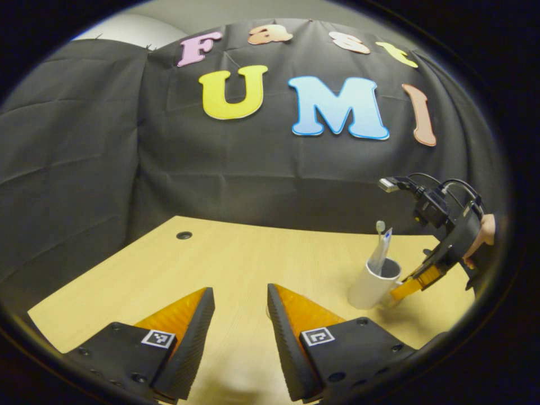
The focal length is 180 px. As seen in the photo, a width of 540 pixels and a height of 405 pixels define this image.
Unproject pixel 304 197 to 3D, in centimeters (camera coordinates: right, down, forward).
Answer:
(14.9, -2.4, 77.5)

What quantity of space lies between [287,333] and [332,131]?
0.81 metres

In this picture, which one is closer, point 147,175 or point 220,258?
point 220,258

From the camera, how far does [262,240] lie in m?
0.64

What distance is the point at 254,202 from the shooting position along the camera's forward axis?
816 millimetres

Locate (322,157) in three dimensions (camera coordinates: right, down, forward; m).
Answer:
(0.229, -0.219, 0.734)

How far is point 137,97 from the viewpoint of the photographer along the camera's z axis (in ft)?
2.36

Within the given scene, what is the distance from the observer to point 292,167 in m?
0.76

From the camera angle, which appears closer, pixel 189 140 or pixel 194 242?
pixel 194 242

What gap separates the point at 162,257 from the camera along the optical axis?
0.46m

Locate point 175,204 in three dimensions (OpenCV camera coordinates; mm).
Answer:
(-517, 10, 895)

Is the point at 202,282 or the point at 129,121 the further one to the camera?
the point at 129,121

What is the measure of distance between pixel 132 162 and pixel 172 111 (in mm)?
423

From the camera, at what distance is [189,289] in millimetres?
347

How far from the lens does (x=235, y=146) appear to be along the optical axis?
78.4 cm

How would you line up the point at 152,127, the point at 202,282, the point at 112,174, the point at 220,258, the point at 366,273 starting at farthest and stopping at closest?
1. the point at 152,127
2. the point at 112,174
3. the point at 220,258
4. the point at 202,282
5. the point at 366,273

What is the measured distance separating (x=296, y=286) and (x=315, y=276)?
70 mm

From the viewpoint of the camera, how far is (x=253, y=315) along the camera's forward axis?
296 millimetres

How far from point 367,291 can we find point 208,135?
92.0cm

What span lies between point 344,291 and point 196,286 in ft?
1.20

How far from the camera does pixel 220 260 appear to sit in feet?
1.60

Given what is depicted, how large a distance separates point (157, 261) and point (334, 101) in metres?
1.00

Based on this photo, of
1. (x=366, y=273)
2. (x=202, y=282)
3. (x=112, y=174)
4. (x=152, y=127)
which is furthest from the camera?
(x=152, y=127)
